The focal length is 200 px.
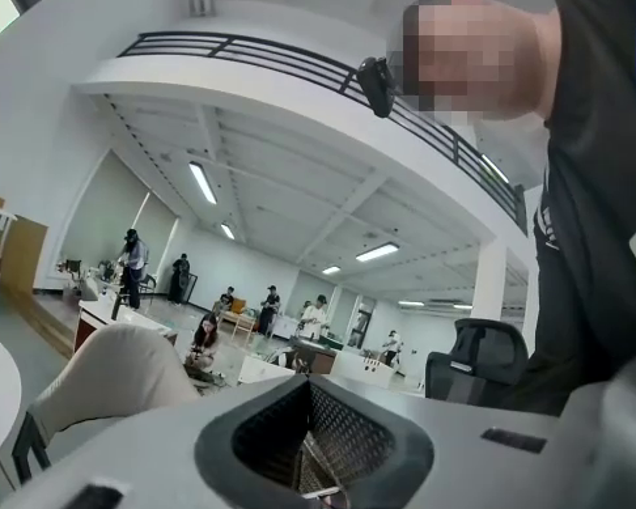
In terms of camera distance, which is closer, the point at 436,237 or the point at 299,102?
the point at 299,102

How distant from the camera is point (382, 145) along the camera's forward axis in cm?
154.3

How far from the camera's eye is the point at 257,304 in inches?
179.94

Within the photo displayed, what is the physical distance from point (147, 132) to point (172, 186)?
7.120 feet

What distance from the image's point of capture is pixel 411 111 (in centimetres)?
206.5

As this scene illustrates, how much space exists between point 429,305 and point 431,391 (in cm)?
424.3

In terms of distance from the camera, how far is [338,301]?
181.63 inches

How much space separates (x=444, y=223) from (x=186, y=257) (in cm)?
538.4

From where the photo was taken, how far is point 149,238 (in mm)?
4126

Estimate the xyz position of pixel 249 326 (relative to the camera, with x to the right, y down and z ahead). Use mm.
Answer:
(-1629, 1693, 4301)

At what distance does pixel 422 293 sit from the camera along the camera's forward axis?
4304 millimetres

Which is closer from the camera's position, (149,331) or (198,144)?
(149,331)

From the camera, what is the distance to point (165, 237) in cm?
440.9

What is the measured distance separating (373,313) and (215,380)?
3.65 m

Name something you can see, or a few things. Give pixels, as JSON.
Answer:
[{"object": "chair", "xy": [107, 363]}]

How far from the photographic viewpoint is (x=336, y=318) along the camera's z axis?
451.9cm

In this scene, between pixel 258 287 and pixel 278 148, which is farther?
pixel 258 287

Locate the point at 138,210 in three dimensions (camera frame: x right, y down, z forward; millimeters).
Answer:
(-3922, -1107, 3396)
